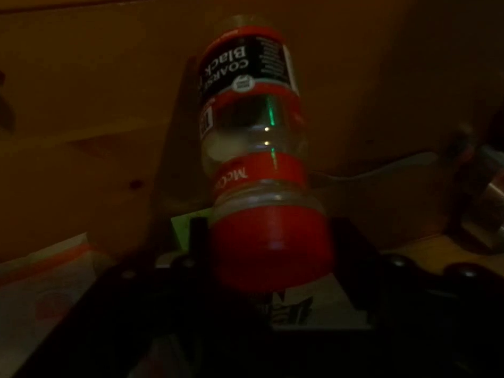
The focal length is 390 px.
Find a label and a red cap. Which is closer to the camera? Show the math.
Label: at (261, 166), depth ≈ 16.4 cm
Red cap: at (271, 243), depth ≈ 14.3 cm
Comparison: 14.3 < 16.4
Closer: red cap
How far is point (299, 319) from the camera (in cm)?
29.6
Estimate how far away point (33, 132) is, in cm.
24.6
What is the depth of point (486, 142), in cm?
38.1
